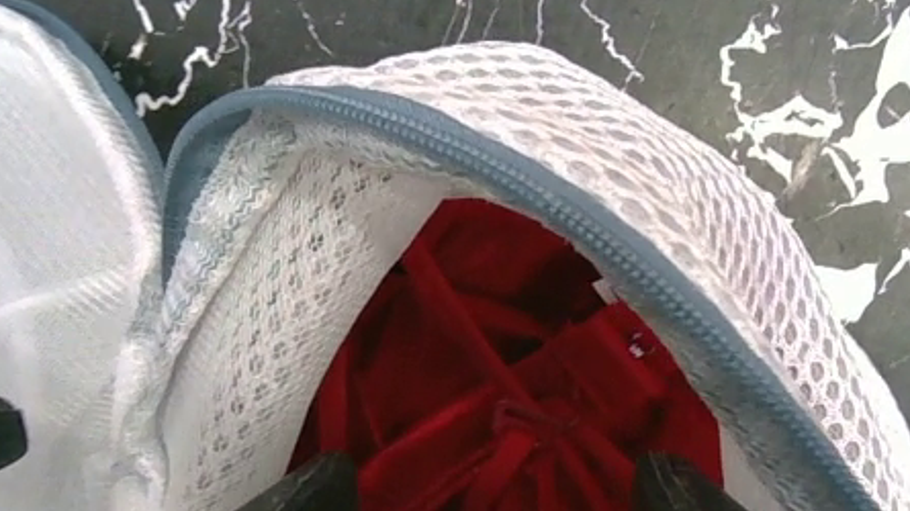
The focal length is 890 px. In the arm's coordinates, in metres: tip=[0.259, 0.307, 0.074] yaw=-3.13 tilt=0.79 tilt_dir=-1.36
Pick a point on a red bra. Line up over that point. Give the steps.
Red bra: pixel (489, 317)
Going straight down, the gripper lands at: (519, 442)
Offset right in the picture ≈ -0.006 m
Offset up in the picture ≈ 0.024 m
Picture right, in the arm's axes = (cos(yaw), sin(yaw)) = (cos(-3.13), sin(-3.13)) = (-1.000, -0.012)
Picture up, in the arm's axes = (-sin(yaw), cos(yaw)) = (0.012, -1.000)
Move = offset right × picture right + offset up × picture up = -0.006 × (-1.000, -0.012) + 0.024 × (0.012, -1.000) = (0.006, -0.024) m
New position = tip + move = (0.259, 0.307) + (0.006, -0.024) = (0.265, 0.283) m
Length of the move = √(0.006² + (-0.024)²) = 0.025 m
Already lined up (within 0.02 m)? 0.025 ≥ 0.02, so no
